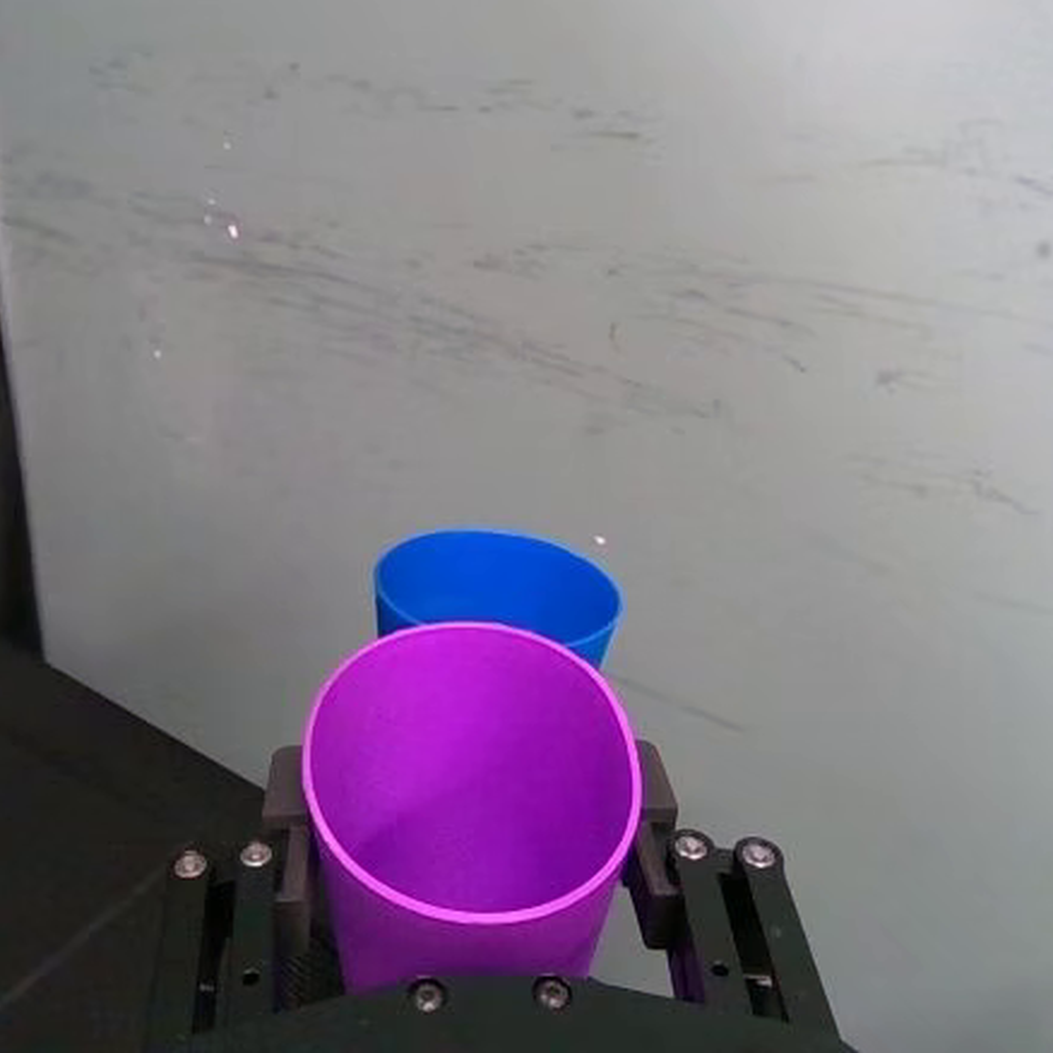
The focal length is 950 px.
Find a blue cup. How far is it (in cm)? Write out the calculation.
Position in the image: (506, 578)
Endpoints: (375, 574), (618, 608)
Apparent span = sqrt((618 - 375)^2 + (608 - 574)^2) = 245 px
True span: about 6.4 cm
Distance from the camera = focal length * true span / apparent span = 950 * 6.4 / 245 = 24.8 cm
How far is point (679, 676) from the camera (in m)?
0.585
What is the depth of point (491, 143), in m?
0.561
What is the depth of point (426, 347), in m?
0.628
